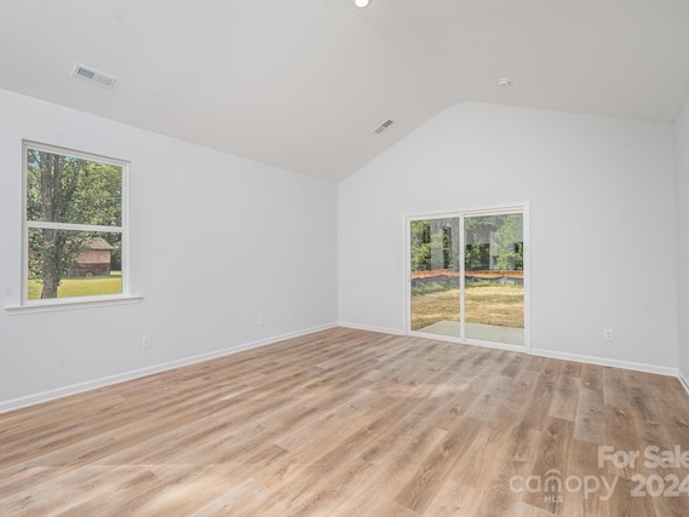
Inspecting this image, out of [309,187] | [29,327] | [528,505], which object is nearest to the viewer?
[528,505]

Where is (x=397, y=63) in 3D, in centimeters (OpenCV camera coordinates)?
(58, -215, 385)

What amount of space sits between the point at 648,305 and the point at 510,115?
281 centimetres

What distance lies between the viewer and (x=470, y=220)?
201 inches

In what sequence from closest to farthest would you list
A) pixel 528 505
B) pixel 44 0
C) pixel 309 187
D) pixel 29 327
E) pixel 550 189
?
pixel 528 505, pixel 44 0, pixel 29 327, pixel 550 189, pixel 309 187

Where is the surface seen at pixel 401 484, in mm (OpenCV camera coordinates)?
(314, 1257, 1937)

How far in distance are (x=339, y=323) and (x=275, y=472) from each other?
4398mm

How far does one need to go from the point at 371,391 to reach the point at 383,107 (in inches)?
140

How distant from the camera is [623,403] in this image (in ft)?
10.0

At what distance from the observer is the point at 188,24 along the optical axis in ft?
9.00

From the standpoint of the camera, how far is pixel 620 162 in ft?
13.3

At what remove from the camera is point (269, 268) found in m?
5.17

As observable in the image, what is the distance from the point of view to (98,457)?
7.12 feet

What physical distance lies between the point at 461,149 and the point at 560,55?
217 centimetres

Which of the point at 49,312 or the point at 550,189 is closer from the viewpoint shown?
the point at 49,312

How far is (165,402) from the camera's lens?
9.85 ft

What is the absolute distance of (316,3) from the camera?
2875 mm

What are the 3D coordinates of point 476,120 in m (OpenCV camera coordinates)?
(1.88, -1.97, 5.00)

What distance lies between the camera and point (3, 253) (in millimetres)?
2799

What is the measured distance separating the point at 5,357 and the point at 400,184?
17.0ft

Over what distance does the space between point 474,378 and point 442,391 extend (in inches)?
22.3

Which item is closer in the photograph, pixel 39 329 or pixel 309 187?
pixel 39 329

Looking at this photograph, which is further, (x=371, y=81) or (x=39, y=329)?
(x=371, y=81)
